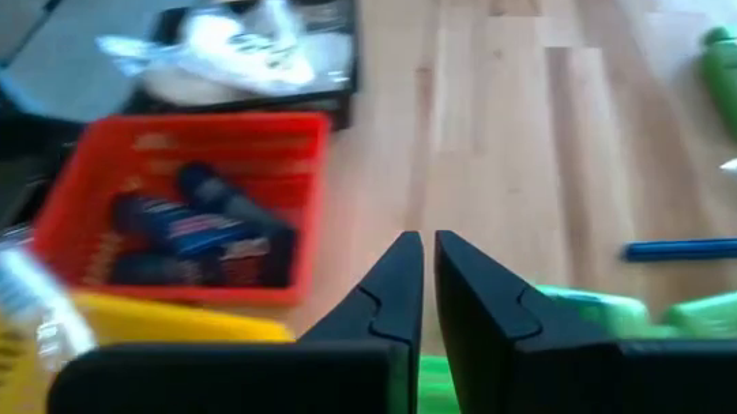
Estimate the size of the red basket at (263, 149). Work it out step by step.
Actual size ≈ 15.3 cm
Edges: (47, 201), (318, 209)
Size in the image = √((318 − 47)² + (209 − 201)²) = 271 px
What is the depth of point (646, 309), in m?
0.238
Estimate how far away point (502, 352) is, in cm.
6.0
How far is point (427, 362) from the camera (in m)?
0.187
